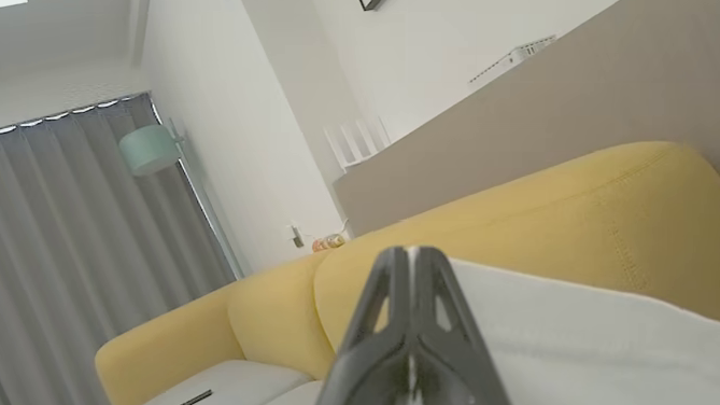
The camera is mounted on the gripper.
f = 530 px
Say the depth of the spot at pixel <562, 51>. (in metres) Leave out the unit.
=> 0.94
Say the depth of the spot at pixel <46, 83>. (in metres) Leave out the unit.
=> 3.52
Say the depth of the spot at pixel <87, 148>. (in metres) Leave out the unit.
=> 3.57
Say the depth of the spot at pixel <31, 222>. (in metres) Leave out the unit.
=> 3.33
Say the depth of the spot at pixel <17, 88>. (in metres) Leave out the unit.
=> 3.44
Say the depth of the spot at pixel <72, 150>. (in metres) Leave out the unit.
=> 3.53
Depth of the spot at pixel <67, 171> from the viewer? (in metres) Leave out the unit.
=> 3.49
